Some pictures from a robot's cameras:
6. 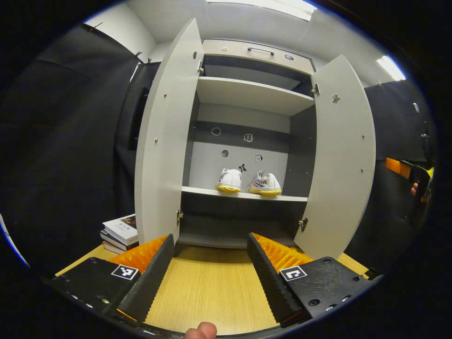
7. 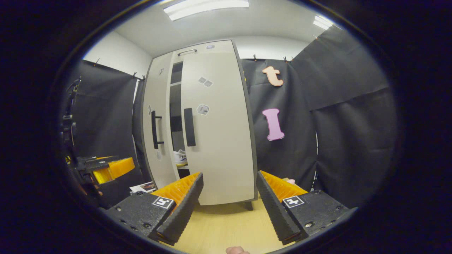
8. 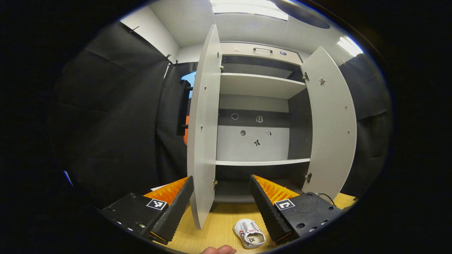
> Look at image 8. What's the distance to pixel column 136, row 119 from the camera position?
The camera is 70.1 cm from pixel column 136, row 119.
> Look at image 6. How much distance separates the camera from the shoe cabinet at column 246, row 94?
It's roughly 60.5 cm from the lens.
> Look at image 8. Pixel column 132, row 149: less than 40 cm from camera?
No.
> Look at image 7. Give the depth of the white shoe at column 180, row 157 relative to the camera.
Roughly 46.8 cm.
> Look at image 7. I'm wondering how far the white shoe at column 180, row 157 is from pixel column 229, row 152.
About 22.9 cm, straight-line.
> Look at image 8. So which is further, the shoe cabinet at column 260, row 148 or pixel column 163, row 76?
Pixel column 163, row 76 is the more distant one.
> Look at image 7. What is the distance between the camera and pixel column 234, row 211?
Maybe 45.2 cm.
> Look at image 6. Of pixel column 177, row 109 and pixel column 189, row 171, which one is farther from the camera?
Looks like pixel column 189, row 171.
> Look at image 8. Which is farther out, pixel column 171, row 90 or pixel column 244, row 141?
pixel column 171, row 90
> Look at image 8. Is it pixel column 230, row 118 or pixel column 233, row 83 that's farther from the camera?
Pixel column 230, row 118 is the farther one.
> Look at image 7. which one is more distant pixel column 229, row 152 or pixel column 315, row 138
Looks like pixel column 315, row 138.
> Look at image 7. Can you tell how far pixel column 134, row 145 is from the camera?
I'd say 79.5 cm.
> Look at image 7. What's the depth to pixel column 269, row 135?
Close to 94.5 cm.
